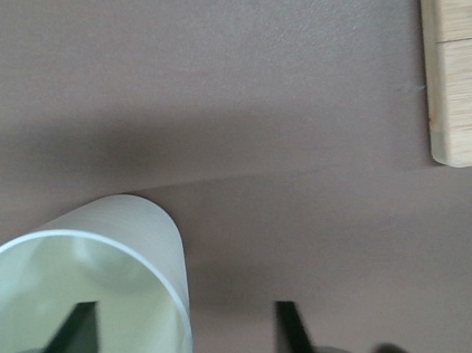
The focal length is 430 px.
Should a rope on the cup be pulled leftwards to centre it in the frame? -> no
If the robot grabbed at the view's centre and missed the cup, which way should the next attempt move, left or right? -> left
